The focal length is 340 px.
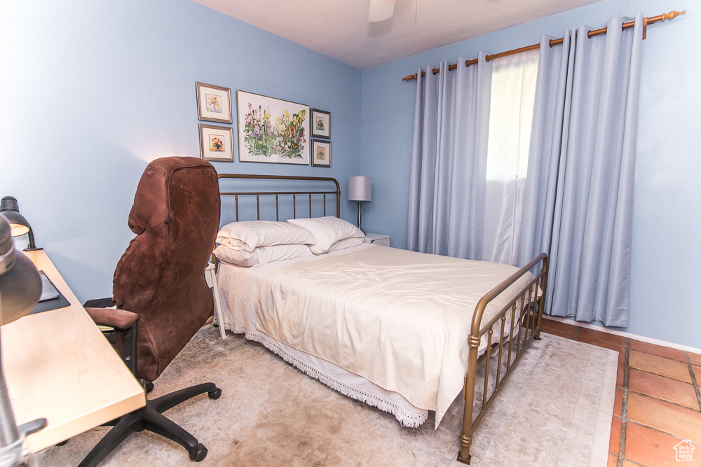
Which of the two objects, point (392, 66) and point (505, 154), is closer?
point (505, 154)

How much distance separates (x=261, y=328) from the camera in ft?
7.93

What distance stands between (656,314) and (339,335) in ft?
8.39

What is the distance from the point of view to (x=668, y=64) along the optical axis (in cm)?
247

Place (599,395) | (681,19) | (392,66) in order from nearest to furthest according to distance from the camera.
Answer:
1. (599,395)
2. (681,19)
3. (392,66)

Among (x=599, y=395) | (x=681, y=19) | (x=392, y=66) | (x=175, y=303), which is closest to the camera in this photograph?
(x=175, y=303)

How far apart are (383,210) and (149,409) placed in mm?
3222

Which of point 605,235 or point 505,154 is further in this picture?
point 505,154

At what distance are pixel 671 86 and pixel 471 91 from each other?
4.83 ft

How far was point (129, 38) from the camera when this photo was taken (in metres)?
2.38

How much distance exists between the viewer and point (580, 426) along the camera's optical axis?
1718 mm

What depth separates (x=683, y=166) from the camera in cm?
247

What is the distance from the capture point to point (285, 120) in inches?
136

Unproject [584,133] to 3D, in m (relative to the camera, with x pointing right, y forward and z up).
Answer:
(1.91, 2.76, 0.82)

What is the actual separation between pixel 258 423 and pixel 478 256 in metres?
2.56

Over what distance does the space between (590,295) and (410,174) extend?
81.9 inches

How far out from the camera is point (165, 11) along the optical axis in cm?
253

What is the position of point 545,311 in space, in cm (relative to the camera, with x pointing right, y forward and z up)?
(178, 308, -72)

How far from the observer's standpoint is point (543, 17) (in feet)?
9.62

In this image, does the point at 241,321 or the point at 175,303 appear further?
the point at 241,321

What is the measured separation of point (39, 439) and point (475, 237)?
338cm

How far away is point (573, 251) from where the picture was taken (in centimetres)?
288

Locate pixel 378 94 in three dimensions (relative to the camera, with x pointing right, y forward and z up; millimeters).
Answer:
(348, 4145, 1711)
